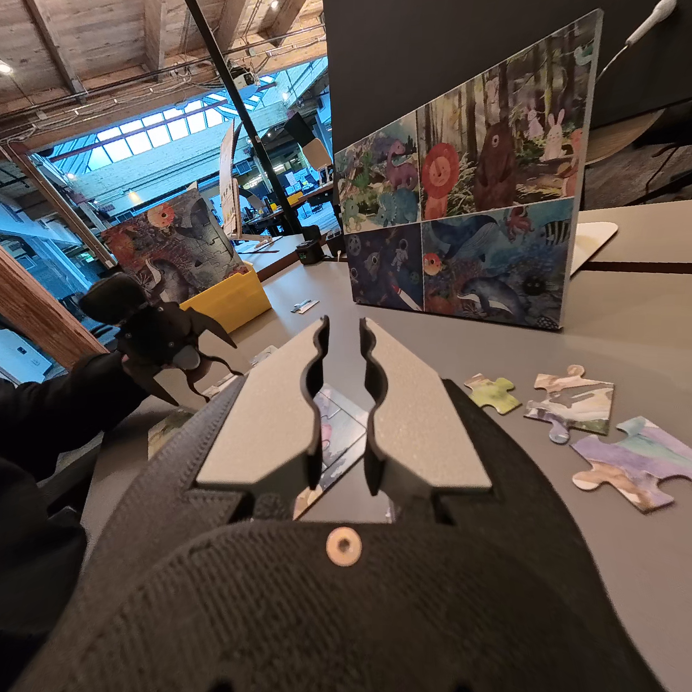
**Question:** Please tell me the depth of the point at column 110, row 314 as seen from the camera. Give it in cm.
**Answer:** Maybe 24 centimetres.

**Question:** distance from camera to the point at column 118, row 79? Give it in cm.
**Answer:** Looks like 442 centimetres.

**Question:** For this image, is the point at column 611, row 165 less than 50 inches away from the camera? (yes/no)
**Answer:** no

